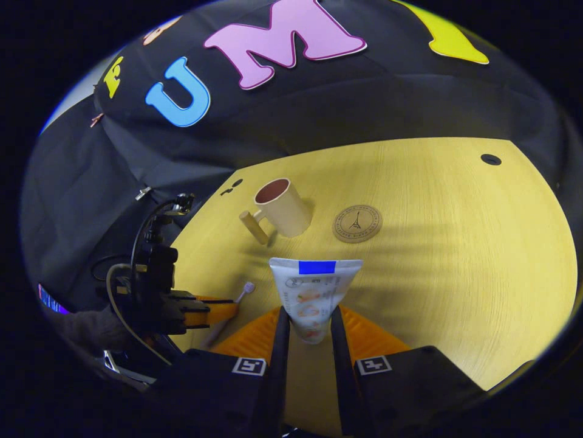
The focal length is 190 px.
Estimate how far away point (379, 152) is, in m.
0.463
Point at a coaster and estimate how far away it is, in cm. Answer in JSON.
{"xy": [357, 223], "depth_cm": 32.7}
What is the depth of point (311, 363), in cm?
18.5
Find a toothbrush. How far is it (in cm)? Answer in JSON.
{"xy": [246, 290], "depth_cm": 31.7}
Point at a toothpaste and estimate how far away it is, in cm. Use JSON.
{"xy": [314, 292], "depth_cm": 11.6}
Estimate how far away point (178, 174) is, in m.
0.835
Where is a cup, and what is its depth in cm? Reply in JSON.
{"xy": [282, 207], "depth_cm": 33.4}
